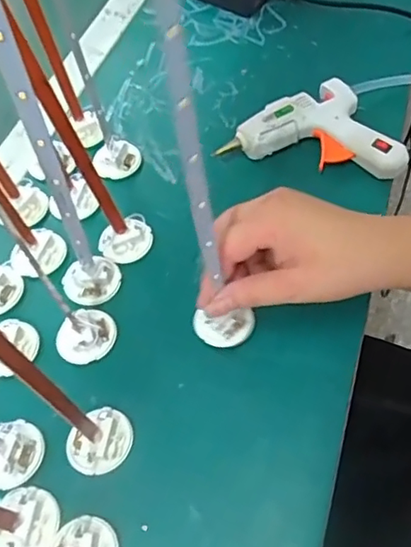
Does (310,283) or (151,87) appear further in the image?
(151,87)

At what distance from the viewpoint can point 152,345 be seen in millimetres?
395

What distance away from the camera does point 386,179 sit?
441mm

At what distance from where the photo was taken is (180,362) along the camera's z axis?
384mm

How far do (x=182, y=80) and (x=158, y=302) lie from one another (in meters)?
0.232

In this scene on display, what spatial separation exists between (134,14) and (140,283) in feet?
1.050

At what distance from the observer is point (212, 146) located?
0.481m

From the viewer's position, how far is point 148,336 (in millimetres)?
400

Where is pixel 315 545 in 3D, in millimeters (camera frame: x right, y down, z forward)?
(64, 155, 319)

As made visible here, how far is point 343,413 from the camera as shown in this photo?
1.152ft

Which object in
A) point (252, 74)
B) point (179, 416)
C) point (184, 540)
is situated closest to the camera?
point (184, 540)

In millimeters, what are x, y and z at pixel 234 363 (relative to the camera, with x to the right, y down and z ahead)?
(21, 60, 376)

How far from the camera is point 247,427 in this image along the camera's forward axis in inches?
14.07

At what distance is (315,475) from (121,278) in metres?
0.196

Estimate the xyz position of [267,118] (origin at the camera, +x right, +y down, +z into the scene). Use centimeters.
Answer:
(5.3, -13.0, 45.5)

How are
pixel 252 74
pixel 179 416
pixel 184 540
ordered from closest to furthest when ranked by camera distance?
1. pixel 184 540
2. pixel 179 416
3. pixel 252 74

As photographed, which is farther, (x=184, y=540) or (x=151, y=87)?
(x=151, y=87)

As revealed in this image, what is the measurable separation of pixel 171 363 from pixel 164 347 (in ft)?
0.045

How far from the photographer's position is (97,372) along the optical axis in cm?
39.0

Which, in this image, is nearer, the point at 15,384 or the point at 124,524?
the point at 124,524

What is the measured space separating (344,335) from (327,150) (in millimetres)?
171

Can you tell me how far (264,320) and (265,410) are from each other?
0.195ft

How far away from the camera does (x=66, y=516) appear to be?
13.54 inches
